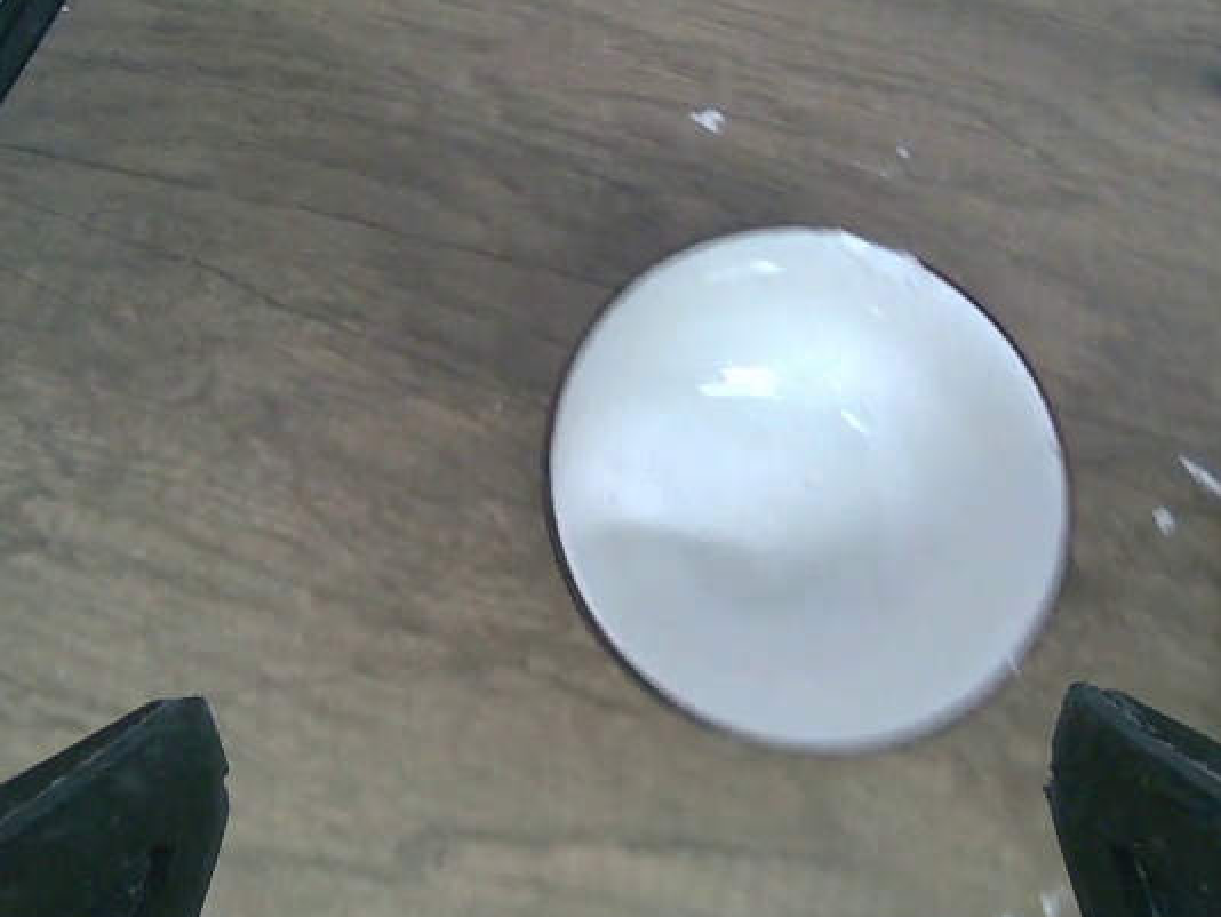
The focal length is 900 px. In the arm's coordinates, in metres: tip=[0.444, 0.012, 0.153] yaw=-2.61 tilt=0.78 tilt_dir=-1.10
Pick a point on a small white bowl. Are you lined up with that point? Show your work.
Small white bowl: at (808, 465)
Where the gripper would land if lowered straight down: (604, 746)
Offset right in the image ≈ 0.054 m
Offset up in the image ≈ 0.070 m
Image right, in the arm's axes = (cos(yaw), sin(yaw)) = (cos(-2.61), sin(-2.61)) = (-0.862, -0.507)
Image up, in the arm's axes = (-sin(yaw), cos(yaw)) = (0.507, -0.862)
Move = offset right × image right + offset up × image up = 0.054 × (-0.862, -0.507) + 0.070 × (0.507, -0.862) = (-0.011, -0.088) m
Goal = tip + move = (0.444, 0.012) + (-0.011, -0.088) = (0.433, -0.076) m
Length of the move = √((-0.011)² + (-0.088)²) = 0.089 m
Lined up (within 0.02 m)? 0.089 ≥ 0.02, so no
